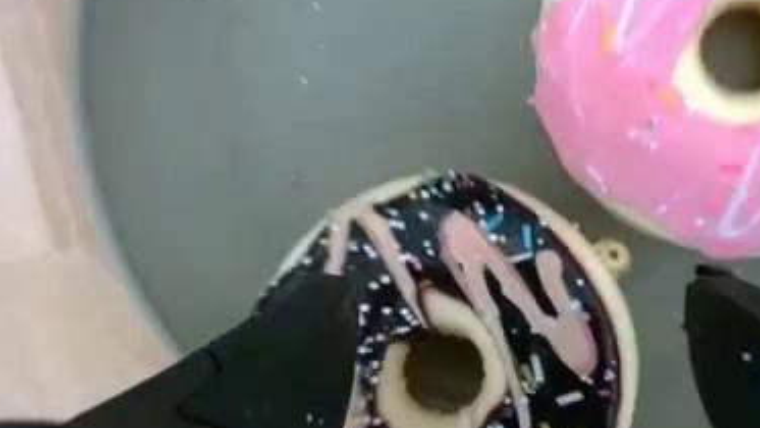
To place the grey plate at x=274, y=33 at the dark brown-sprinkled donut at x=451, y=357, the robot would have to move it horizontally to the right in the image.
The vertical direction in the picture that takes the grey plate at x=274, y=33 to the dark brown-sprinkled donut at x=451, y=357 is down.
